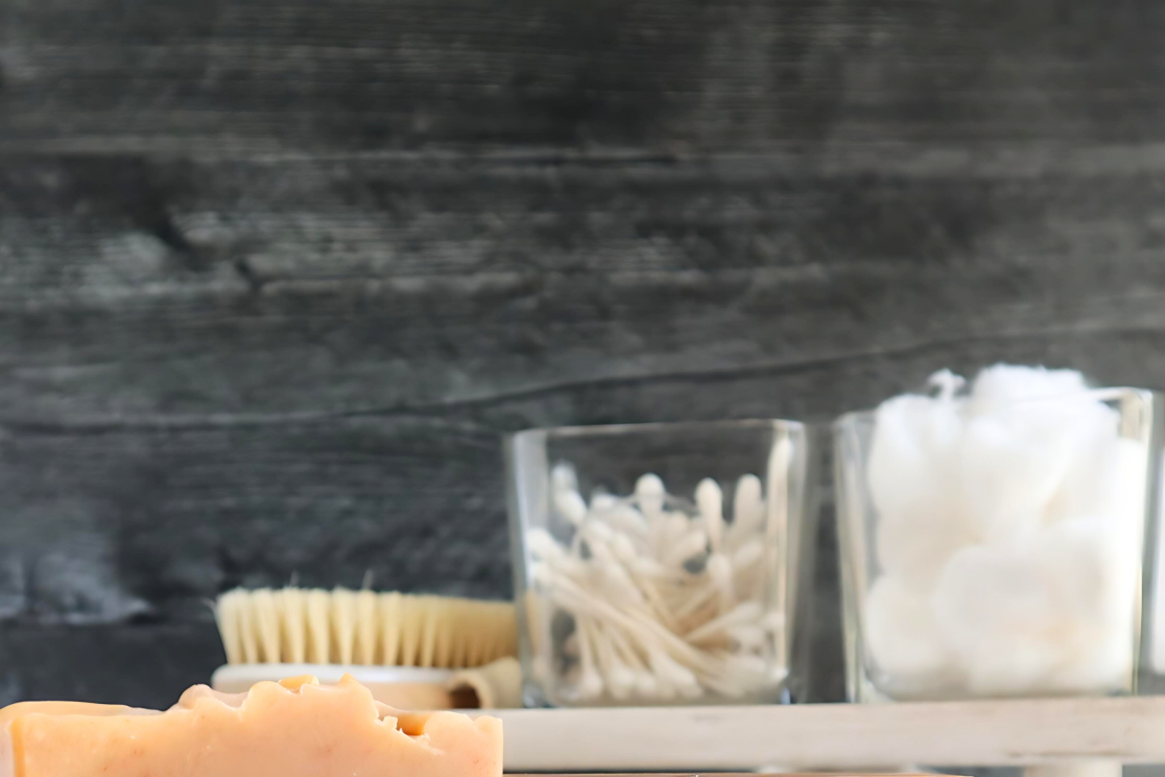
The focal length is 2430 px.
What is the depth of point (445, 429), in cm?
74.9
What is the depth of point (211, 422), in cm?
74.8
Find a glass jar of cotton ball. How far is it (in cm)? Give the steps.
Location: (994, 538)
Endpoints: (911, 699), (1075, 371)
Size in pixels = sqrt((1075 - 911)^2 + (699 - 371)^2) = 367 px
Physical size: about 8.9 cm
Depth = focal length * physical size / size in pixels = 2430 * 8.9 / 367 = 58.9 cm
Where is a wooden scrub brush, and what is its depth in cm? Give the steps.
Location: (374, 641)
Endpoints: (218, 626), (514, 655)
Size in pixels = sqrt((514 - 218)^2 + (655 - 626)^2) = 297 px
Physical size: about 8.1 cm
Depth = focal length * physical size / size in pixels = 2430 * 8.1 / 297 = 66.3 cm
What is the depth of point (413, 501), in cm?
74.8
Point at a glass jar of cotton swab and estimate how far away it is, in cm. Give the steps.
Location: (659, 560)
Endpoints: (521, 618), (804, 499)
Size in pixels = sqrt((804 - 521)^2 + (618 - 499)^2) = 307 px
Physical size: about 7.9 cm
Depth = focal length * physical size / size in pixels = 2430 * 7.9 / 307 = 62.5 cm
